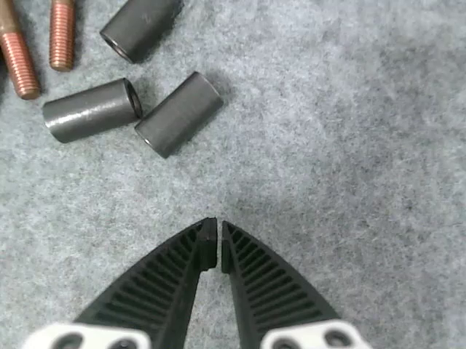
The range from the camera to the copper bolt seen at (62, 14) is 13.9 cm.
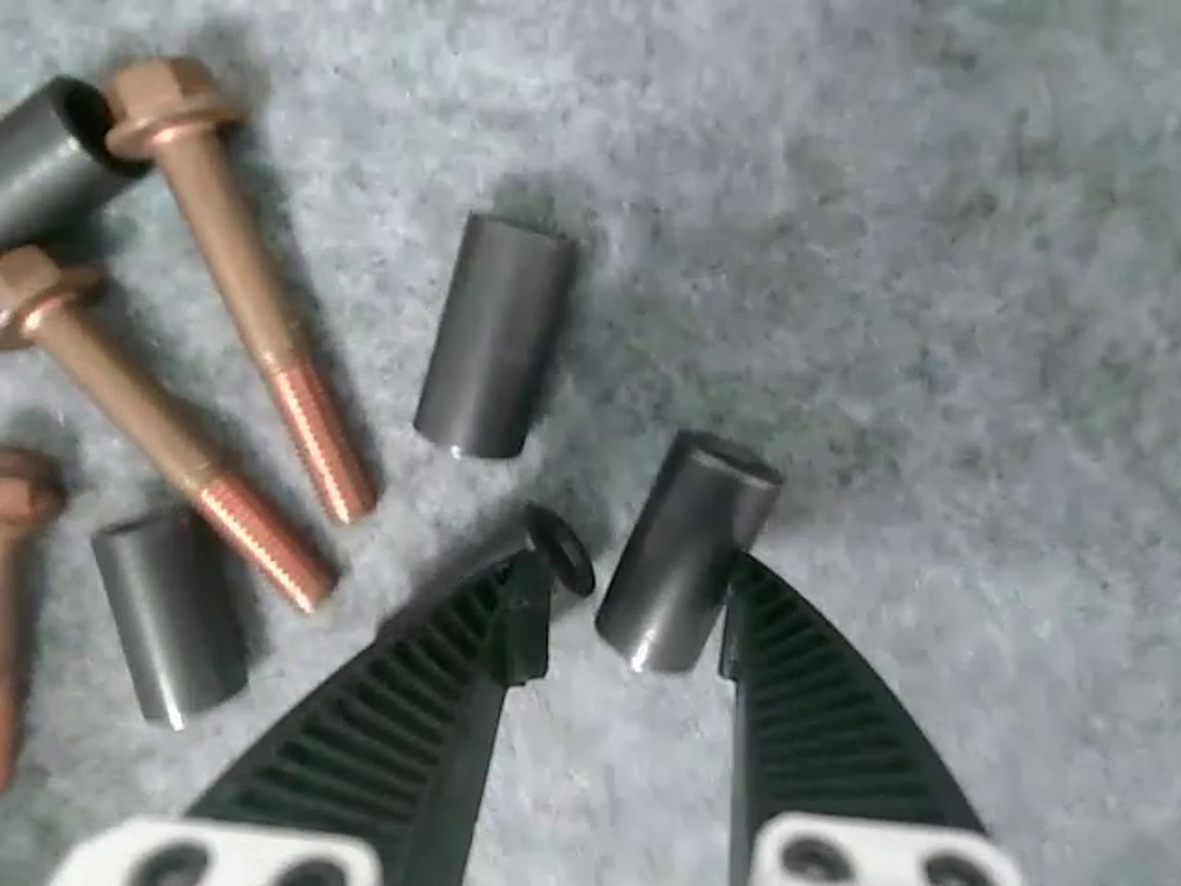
The range from the camera to the smooth black cylindrical sleeve seen at (513, 272) is 11.8 cm.
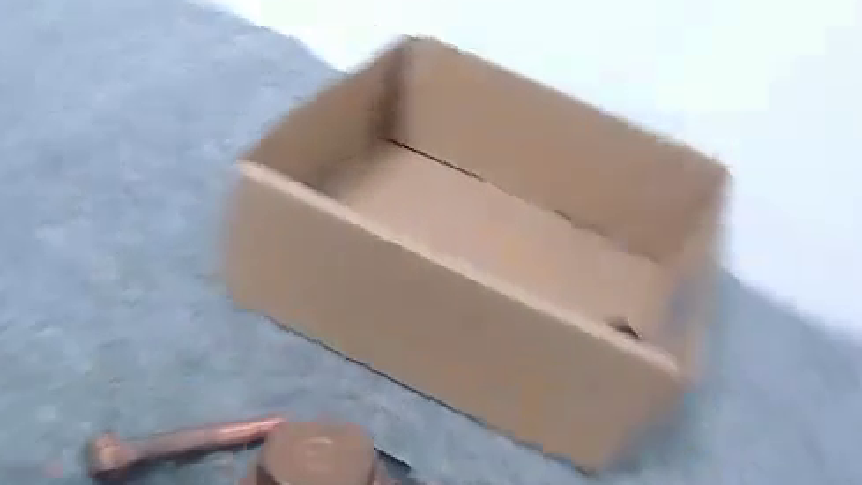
The range from the camera to the copper bolt seen at (111, 457) is 26.7 cm.
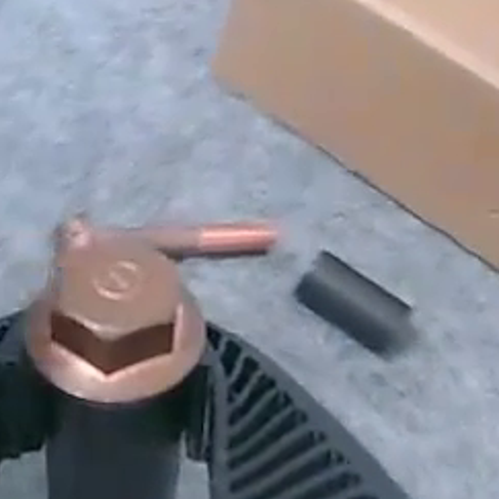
The range from the camera to the bolt seen at (116, 286) is 11.6 cm.
